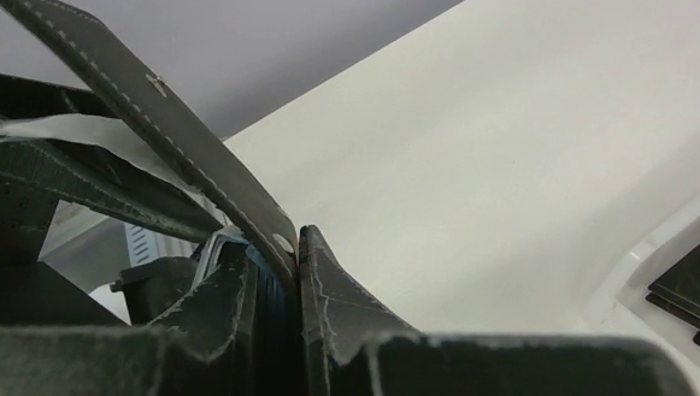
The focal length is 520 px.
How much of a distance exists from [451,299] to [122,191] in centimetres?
36.5

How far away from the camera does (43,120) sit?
14.8 cm

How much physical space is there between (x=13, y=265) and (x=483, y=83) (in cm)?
49.6

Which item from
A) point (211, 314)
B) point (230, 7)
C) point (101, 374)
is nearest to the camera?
point (101, 374)

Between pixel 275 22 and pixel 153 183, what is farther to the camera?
pixel 275 22

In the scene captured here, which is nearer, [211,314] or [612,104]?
[211,314]

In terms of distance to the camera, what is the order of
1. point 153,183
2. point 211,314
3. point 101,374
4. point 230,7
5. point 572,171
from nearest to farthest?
point 101,374 < point 211,314 < point 153,183 < point 572,171 < point 230,7

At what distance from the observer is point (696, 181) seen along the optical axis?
46.3 cm

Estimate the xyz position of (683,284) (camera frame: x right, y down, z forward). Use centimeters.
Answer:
(24.3, 6.3, 41.5)

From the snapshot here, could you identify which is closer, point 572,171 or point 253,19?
point 572,171

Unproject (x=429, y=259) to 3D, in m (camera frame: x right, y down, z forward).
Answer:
(0.072, 0.056, 0.497)

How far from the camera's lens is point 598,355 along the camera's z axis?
0.036 m

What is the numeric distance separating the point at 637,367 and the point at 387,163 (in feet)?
1.744

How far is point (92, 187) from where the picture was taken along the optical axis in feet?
0.492

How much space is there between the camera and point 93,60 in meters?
0.097

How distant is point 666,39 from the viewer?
53.9cm

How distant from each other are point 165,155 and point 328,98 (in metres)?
0.549

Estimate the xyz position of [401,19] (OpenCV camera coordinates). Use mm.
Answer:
(66, -234, 686)

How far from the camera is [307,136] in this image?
2.029 feet

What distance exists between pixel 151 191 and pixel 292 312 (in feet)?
0.307

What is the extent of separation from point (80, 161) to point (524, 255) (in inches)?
15.78

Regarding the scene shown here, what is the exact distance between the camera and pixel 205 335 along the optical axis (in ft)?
0.239

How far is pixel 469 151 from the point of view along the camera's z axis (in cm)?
54.2
